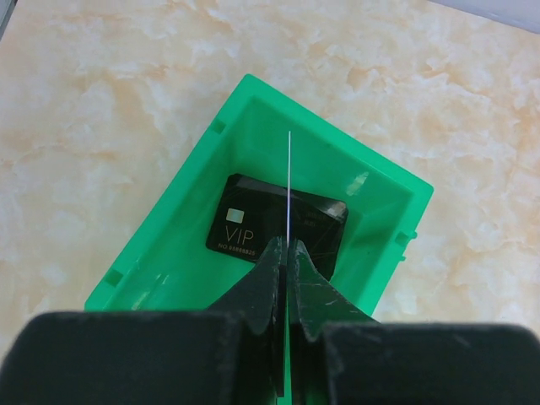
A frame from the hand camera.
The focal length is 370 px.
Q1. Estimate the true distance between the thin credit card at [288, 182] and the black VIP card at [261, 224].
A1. Roughly 36 mm

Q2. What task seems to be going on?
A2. The gripper seems to be placing a card into a green bin or picking one out of it.

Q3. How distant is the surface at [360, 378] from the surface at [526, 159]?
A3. Roughly 332 mm

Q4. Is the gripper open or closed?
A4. The gripper looks closed, with its fingers together around something thin.

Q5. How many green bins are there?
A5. There is one green bin.

